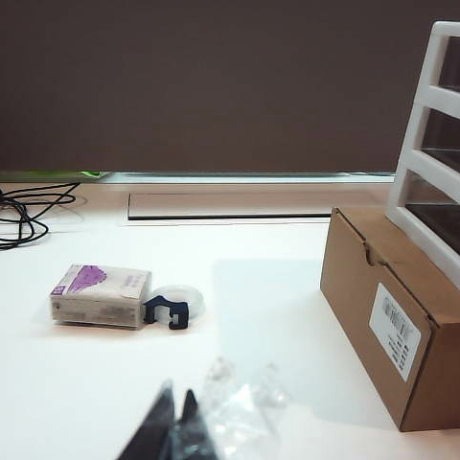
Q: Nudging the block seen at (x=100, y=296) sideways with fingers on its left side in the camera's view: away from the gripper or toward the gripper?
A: Toward the gripper
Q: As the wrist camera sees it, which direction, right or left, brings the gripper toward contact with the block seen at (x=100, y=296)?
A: Left
